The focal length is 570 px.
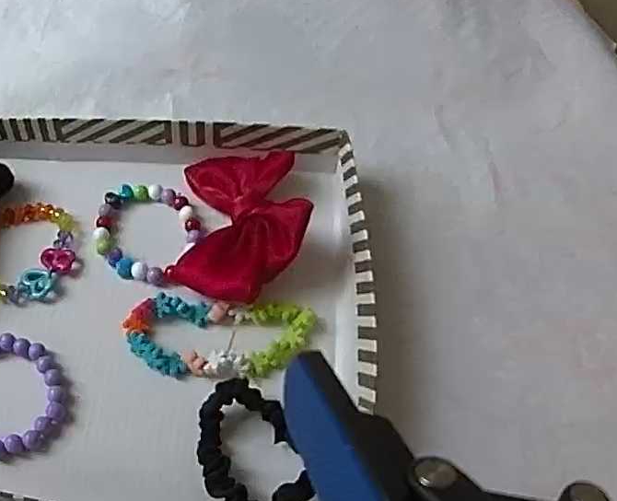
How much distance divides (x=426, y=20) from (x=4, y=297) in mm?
363

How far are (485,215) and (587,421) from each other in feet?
0.477

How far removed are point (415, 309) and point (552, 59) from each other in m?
0.267

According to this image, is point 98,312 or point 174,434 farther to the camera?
point 98,312

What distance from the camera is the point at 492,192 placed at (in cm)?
37.0

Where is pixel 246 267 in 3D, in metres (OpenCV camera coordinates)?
(-0.032, 0.009, 0.286)

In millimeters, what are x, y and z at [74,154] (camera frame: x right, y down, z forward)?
(-151, -63, 340)

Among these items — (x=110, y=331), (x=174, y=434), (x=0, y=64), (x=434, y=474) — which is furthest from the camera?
(x=0, y=64)

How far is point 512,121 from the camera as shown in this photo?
0.405m

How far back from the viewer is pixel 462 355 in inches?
11.80

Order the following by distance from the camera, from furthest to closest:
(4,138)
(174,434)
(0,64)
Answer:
1. (0,64)
2. (4,138)
3. (174,434)

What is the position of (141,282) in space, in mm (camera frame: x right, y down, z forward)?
(-91, 18, 299)

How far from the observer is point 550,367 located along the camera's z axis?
0.990 feet

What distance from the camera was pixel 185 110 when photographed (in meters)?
0.377

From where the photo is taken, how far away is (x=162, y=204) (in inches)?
13.07

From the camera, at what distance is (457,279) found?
1.078 feet

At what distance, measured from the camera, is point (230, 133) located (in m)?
0.336

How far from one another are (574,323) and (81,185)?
1.058 feet

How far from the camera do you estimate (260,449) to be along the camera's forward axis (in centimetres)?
25.4

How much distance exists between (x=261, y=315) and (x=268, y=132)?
0.114 metres

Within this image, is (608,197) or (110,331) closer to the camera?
(110,331)

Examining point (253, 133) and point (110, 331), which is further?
point (253, 133)

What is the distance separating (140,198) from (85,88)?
0.111 metres
